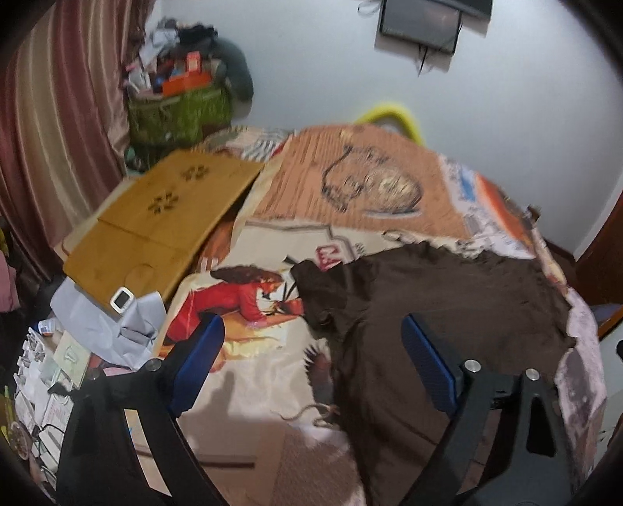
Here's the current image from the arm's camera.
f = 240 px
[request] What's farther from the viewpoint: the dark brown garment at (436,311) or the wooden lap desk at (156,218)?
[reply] wooden lap desk
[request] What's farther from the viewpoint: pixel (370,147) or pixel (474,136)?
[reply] pixel (474,136)
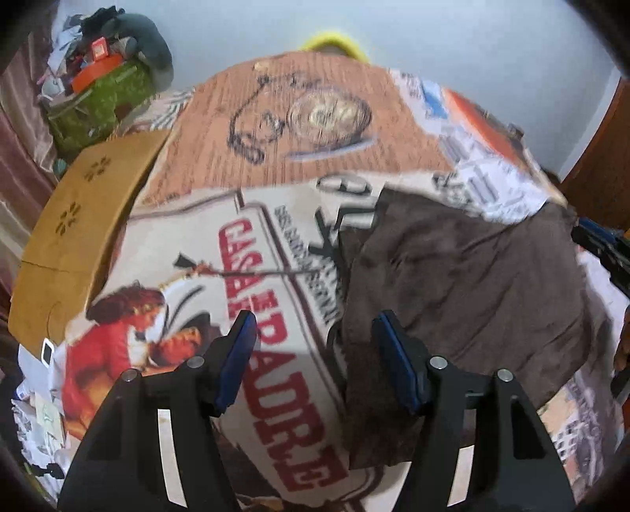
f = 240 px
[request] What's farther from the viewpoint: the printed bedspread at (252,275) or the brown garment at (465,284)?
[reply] printed bedspread
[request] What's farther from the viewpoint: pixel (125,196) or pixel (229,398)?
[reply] pixel (125,196)
